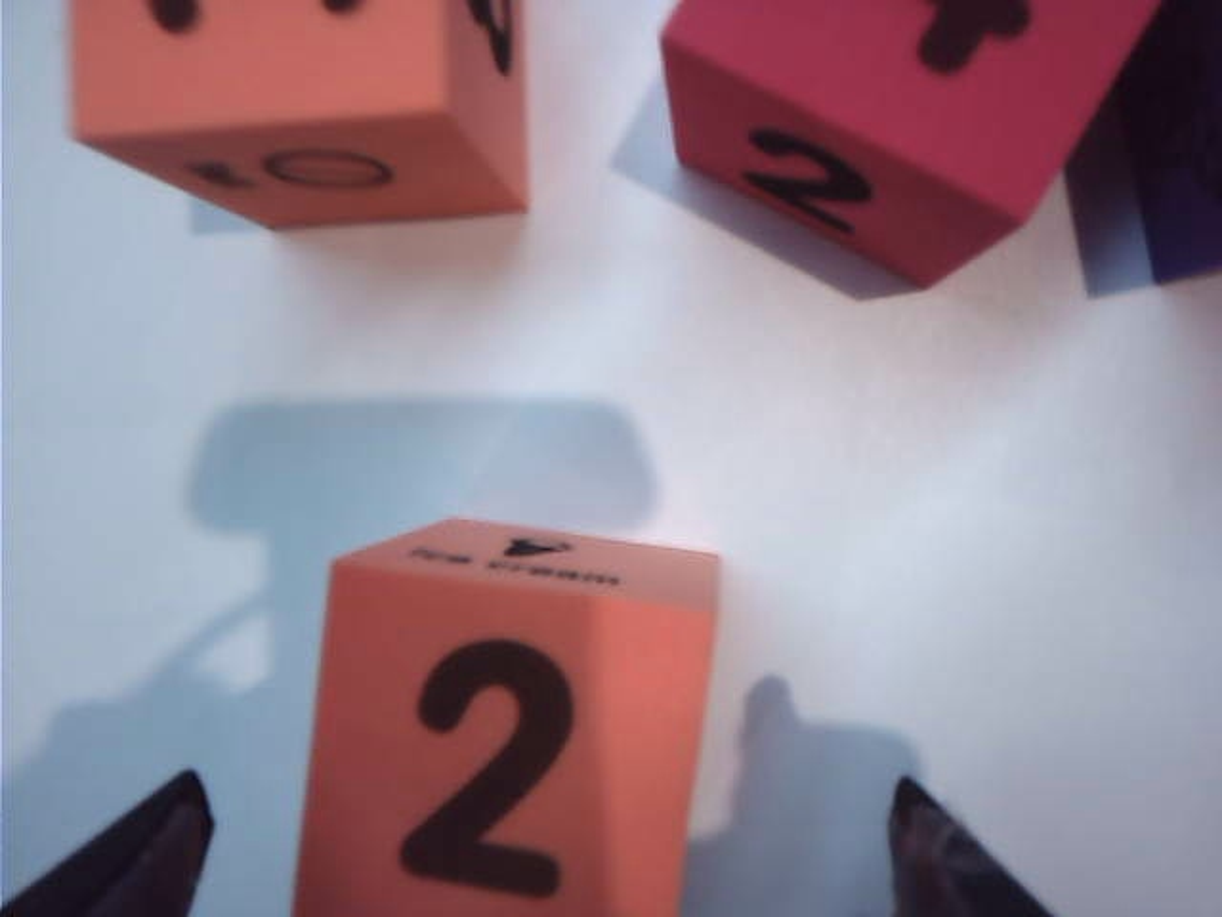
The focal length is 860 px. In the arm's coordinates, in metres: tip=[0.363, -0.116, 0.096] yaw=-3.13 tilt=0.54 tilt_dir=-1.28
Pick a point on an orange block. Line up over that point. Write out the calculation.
Orange block: pixel (516, 677)
Going straight down, the gripper lands at: (568, 769)
Gap right in the image ≈ -0.007 m
Gap up in the image ≈ 0.011 m
Image right, in the arm's axes = (cos(yaw), sin(yaw)) = (cos(-3.13), sin(-3.13)) = (-1.000, -0.012)
Image up, in the arm's axes = (-sin(yaw), cos(yaw)) = (0.012, -1.000)
Move = gap right × image right + gap up × image up = -0.007 × (-1.000, -0.012) + 0.011 × (0.012, -1.000) = (0.007, -0.011) m
Goal = tip + move = (0.363, -0.116) + (0.007, -0.011) = (0.370, -0.127) m
Distance to move = √(0.007² + (-0.011)²) = 0.013 m
Already lined up (within 0.02 m)? 0.013 < 0.02, so yes
